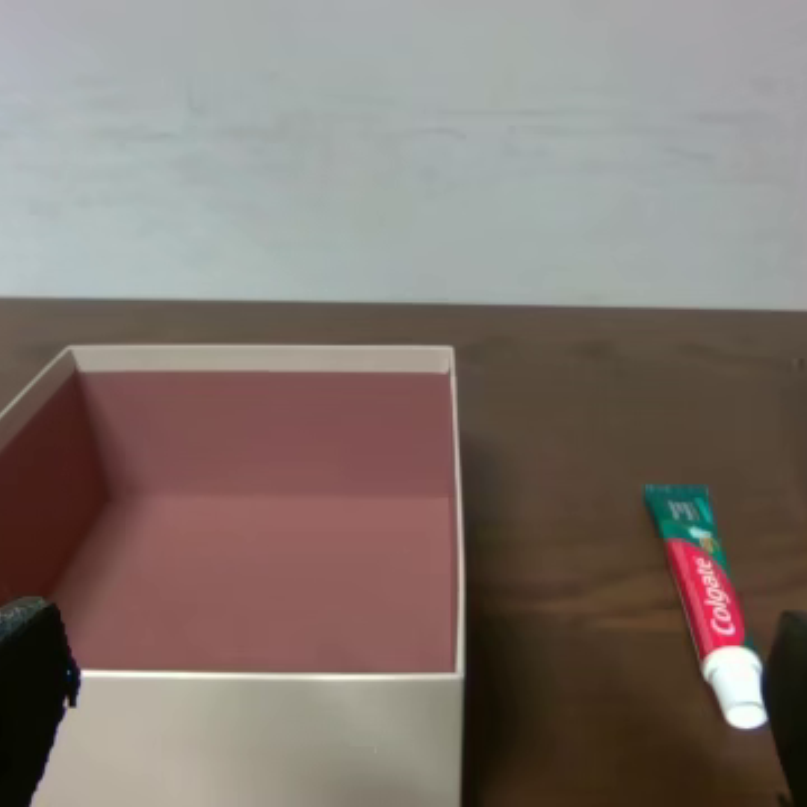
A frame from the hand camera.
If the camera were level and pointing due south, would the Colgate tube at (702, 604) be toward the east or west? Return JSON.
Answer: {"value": "west"}
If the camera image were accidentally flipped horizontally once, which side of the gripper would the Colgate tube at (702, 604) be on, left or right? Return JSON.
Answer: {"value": "left"}
